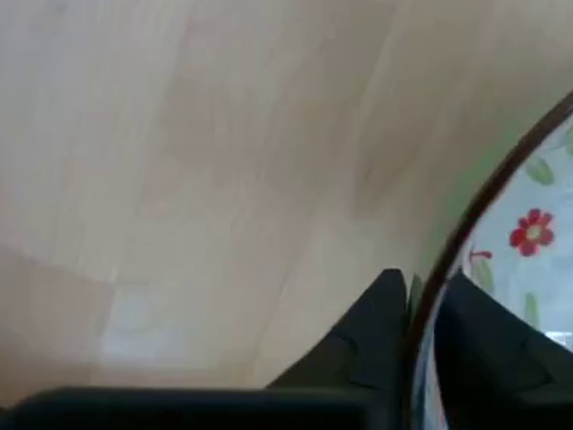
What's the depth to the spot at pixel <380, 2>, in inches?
4.2
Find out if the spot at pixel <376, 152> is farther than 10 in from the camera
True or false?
false
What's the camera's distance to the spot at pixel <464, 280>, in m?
0.089
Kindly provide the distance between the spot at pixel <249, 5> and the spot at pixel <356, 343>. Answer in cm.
8.2
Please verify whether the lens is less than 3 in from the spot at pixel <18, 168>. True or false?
false
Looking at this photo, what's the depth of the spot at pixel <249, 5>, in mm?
113
